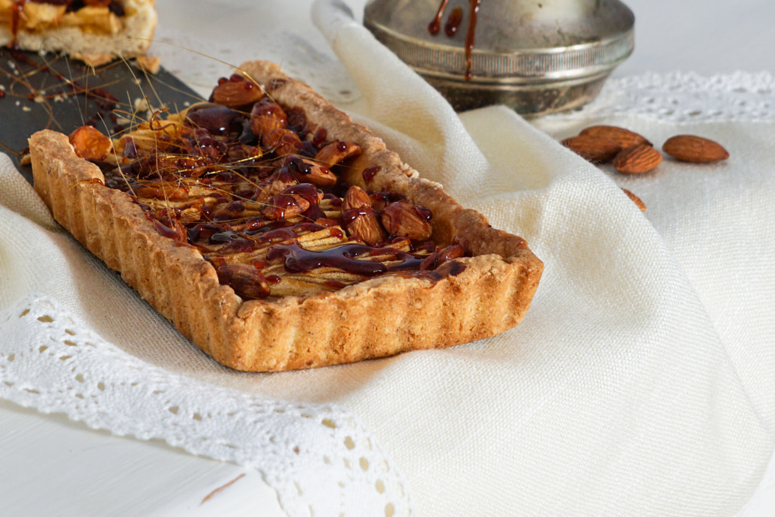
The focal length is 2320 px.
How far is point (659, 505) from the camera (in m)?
0.61
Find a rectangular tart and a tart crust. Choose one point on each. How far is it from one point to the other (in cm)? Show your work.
Rectangular tart: at (282, 232), depth ~ 62.5 cm
Tart crust: at (315, 315), depth ~ 59.1 cm
Offset in the image plane ~ 2.1 cm
Depth offset = 62.5 - 59.1 = 3.4 cm
Straight-line distance = sqrt(offset in the image plane**2 + depth offset**2) = sqrt(2.1**2 + 3.4**2) = 4.0 cm
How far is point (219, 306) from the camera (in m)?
0.59
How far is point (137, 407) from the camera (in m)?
0.58
